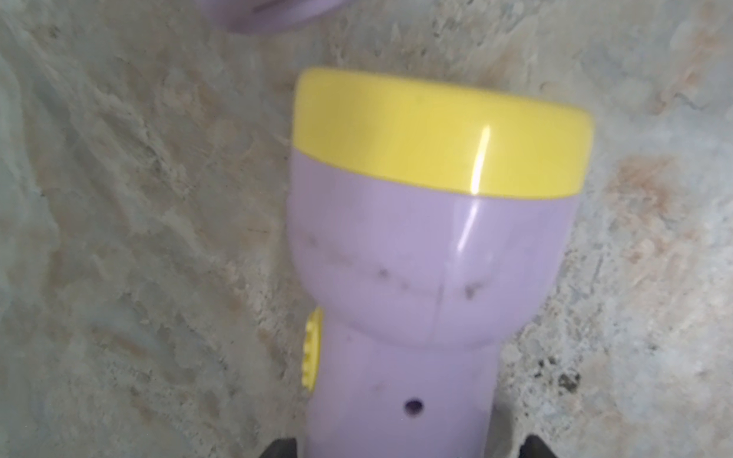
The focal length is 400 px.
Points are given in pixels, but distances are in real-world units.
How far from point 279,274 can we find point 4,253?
84mm

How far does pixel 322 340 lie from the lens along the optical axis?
0.068 metres

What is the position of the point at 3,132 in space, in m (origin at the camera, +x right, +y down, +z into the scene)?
(-0.093, -0.024, 0.114)

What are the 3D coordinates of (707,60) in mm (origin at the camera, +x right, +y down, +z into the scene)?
(64, -30, 67)

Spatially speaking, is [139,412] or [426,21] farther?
[139,412]

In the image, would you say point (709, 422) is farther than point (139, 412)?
No

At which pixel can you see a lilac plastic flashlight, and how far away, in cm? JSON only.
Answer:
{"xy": [435, 251], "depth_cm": 5.3}

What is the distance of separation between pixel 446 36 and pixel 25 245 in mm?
125

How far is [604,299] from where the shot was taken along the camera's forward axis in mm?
82

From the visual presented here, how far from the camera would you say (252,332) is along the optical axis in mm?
108

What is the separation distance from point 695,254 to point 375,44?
0.259 feet

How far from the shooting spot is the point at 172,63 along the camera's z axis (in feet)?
0.316

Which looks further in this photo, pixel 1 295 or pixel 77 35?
pixel 1 295

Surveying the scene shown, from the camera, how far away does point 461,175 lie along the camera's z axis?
5.0cm

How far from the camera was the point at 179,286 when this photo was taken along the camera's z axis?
0.111m

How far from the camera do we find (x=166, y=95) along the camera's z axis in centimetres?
9.9

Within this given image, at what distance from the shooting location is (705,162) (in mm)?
71

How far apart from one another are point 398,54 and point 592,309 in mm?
67
